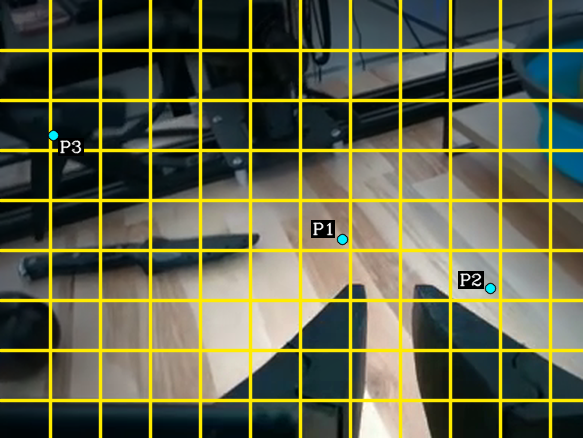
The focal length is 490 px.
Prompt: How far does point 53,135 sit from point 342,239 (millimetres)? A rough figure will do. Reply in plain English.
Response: Straight line: 223mm.

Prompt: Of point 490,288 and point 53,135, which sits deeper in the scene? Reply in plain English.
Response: That's point 490,288.

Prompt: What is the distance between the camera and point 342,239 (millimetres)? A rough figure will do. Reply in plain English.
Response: It's 409mm away.

